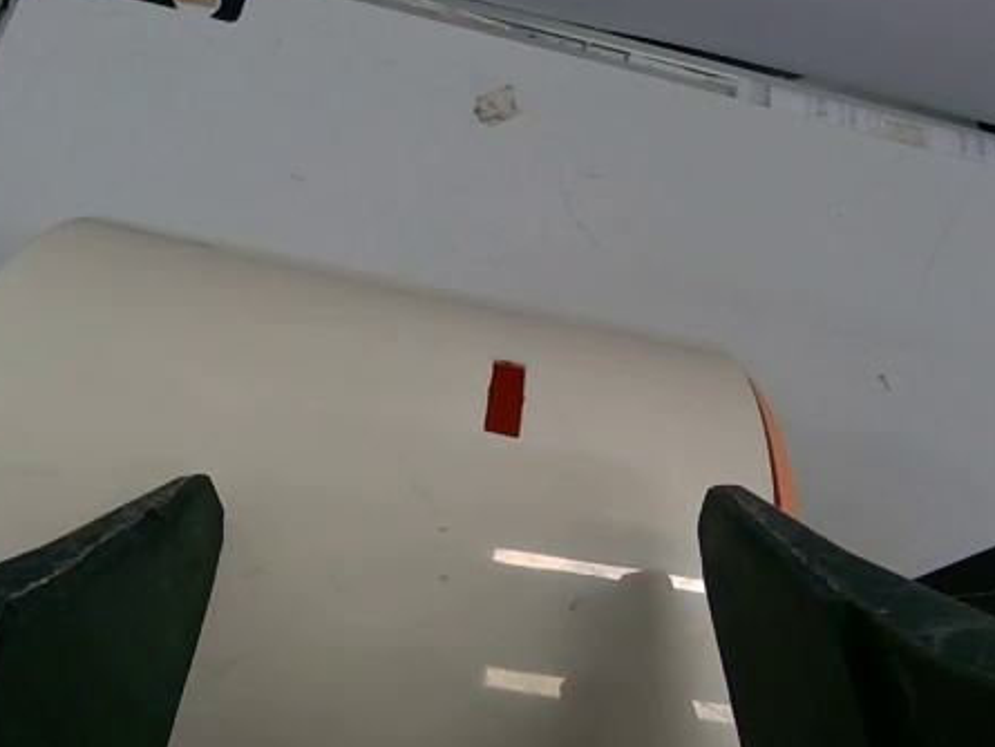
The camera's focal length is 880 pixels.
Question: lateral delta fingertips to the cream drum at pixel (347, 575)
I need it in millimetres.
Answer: Left: 19 mm

